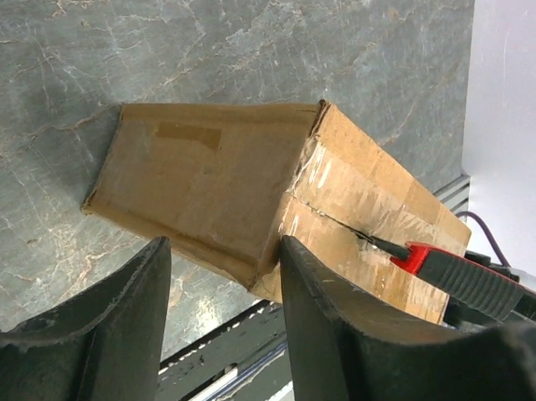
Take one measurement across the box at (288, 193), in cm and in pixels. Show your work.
Real span: about 7.4 cm
Endpoints: (250, 291), (325, 102)
Span in the image = sqrt((325 - 250)^2 + (291 - 102)^2) = 203 px
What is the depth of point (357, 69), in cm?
44.5
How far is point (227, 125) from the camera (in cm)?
18.0
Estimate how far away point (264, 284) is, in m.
0.146
